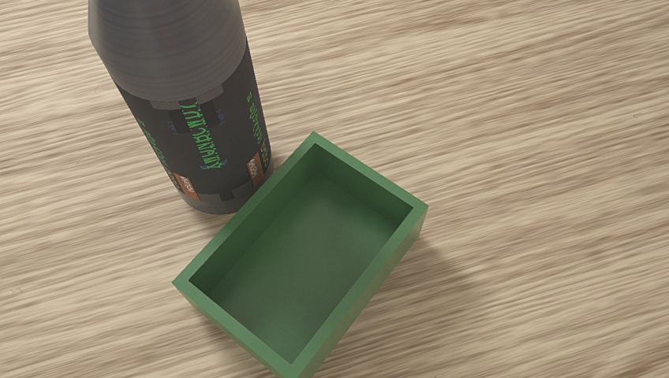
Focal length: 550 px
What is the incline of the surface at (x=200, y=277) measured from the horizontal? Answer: Roughly 90 degrees
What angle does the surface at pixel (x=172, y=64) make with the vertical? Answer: Roughly 23 degrees
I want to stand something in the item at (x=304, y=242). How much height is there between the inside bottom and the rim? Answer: Roughly 2.9 centimeters
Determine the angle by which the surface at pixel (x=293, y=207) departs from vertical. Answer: Roughly 89 degrees
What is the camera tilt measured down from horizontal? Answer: Roughly 63 degrees
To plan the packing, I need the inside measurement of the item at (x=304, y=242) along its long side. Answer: Roughly 8.6 centimeters
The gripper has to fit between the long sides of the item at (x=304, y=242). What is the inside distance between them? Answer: Roughly 5.7 centimeters
